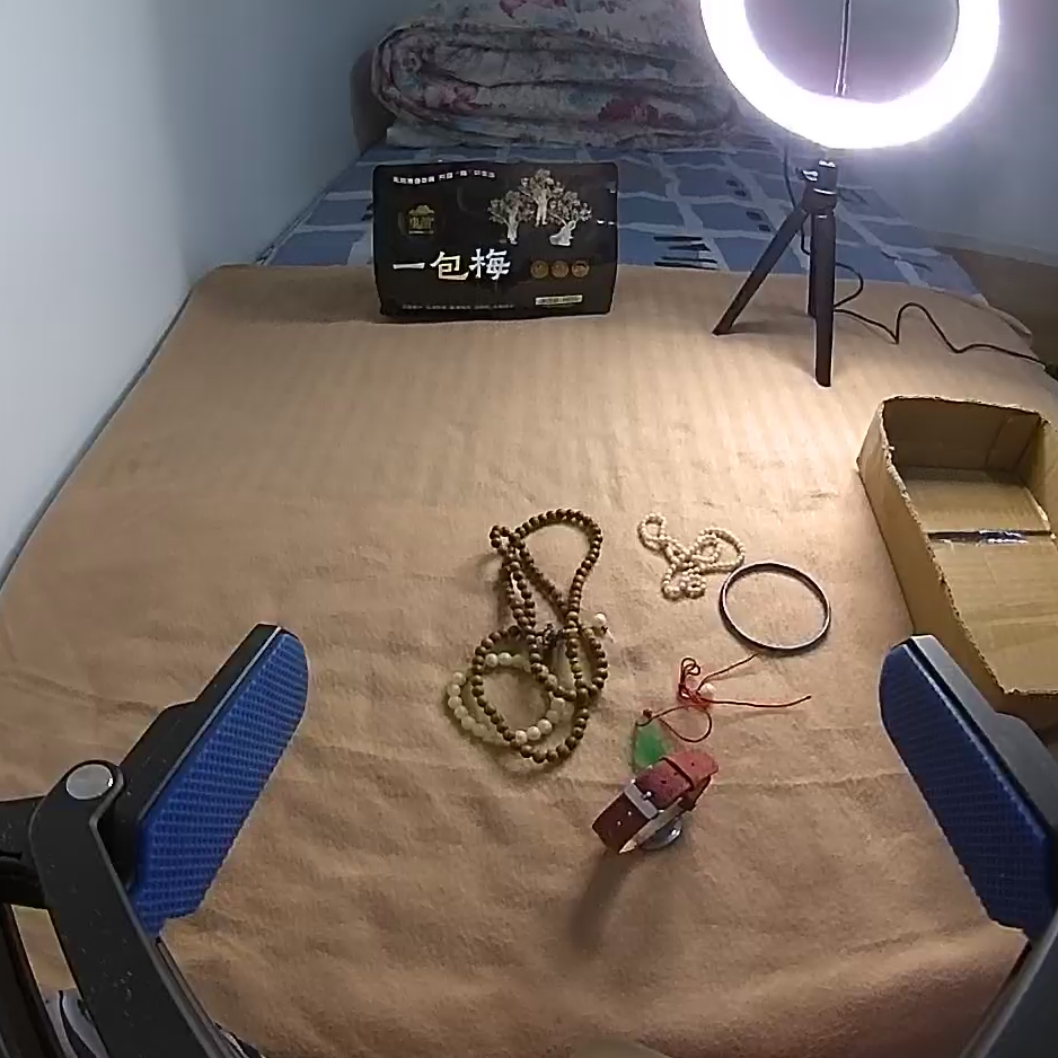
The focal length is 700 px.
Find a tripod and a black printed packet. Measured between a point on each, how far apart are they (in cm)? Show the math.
Tripod: at (843, 64), depth: about 49.8 cm
Black printed packet: at (497, 241), depth: about 63.8 cm
Offset across the image: about 32.7 cm
Depth offset = 63.8 - 49.8 = 14.0 cm
Distance = sqrt(offset across the image^2 + depth offset^2) = sqrt(32.7^2 + 14.0^2) = 35.6 cm
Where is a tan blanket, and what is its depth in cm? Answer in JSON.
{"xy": [356, 461], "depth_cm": 49.6}
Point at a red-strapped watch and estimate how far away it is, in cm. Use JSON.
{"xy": [655, 798], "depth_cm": 26.5}
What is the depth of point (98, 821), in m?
0.06
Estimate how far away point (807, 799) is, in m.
0.31
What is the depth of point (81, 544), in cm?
40.0
